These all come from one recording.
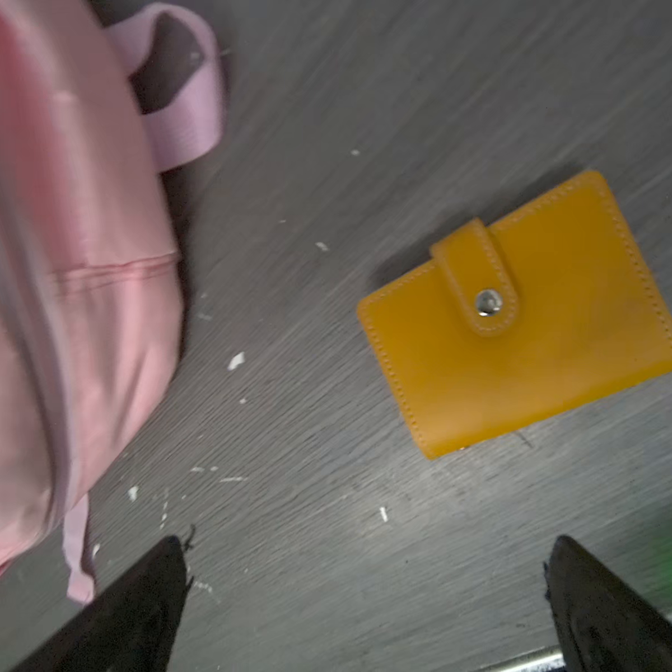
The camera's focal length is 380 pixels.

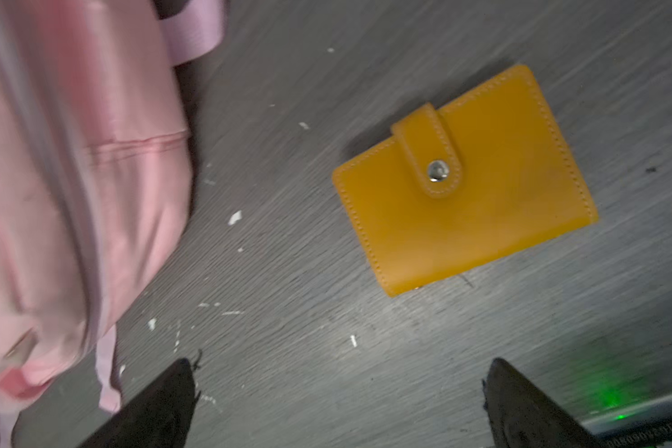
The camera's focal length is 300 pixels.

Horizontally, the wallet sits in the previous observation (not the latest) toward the right.
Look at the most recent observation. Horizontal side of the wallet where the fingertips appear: left
